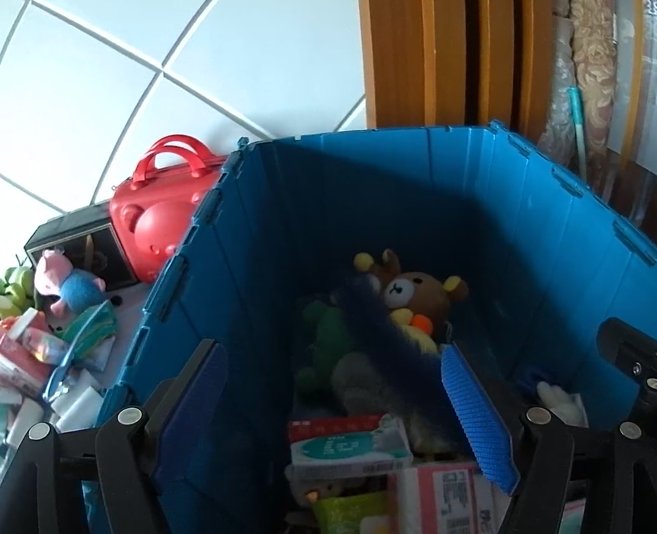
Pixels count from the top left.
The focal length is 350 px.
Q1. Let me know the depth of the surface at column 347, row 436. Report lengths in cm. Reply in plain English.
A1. In this image, the depth of the surface at column 347, row 436 is roughly 30 cm.

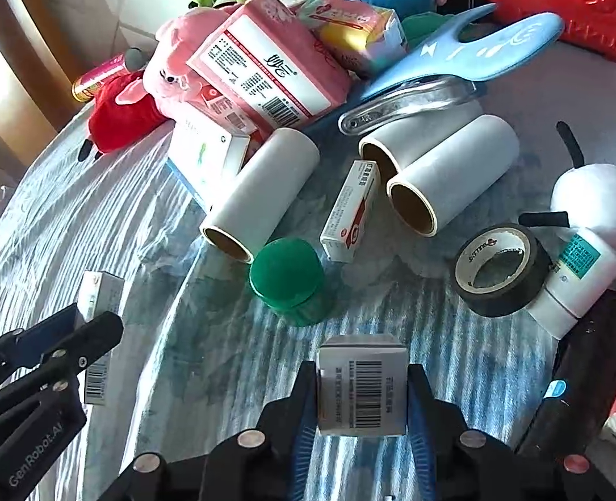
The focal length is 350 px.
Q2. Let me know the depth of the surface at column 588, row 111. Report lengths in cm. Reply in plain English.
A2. In this image, the depth of the surface at column 588, row 111 is roughly 26 cm.

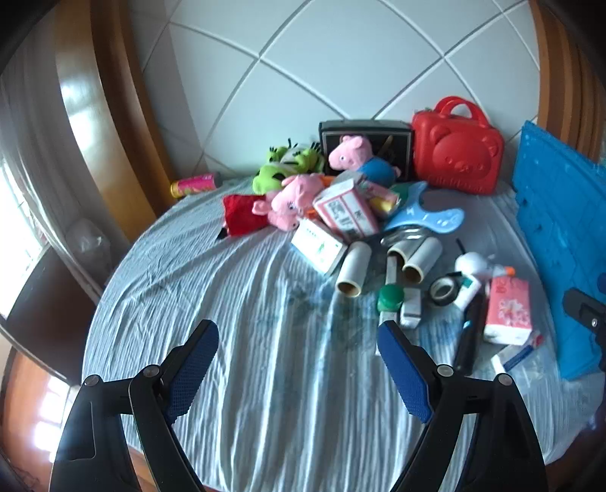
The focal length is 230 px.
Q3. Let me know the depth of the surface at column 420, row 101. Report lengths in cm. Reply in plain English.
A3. In this image, the depth of the surface at column 420, row 101 is roughly 56 cm.

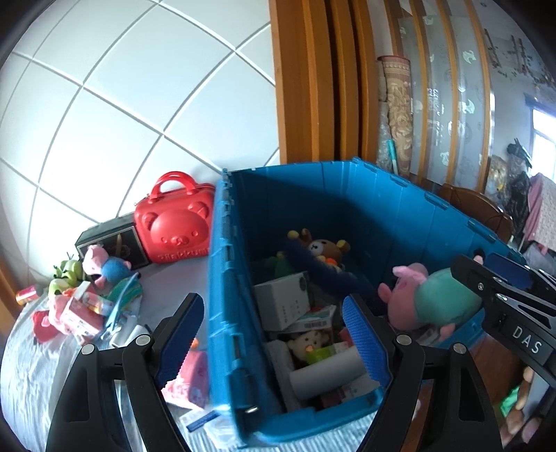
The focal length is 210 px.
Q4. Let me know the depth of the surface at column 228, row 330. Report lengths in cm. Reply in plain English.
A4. In this image, the depth of the surface at column 228, row 330 is roughly 14 cm.

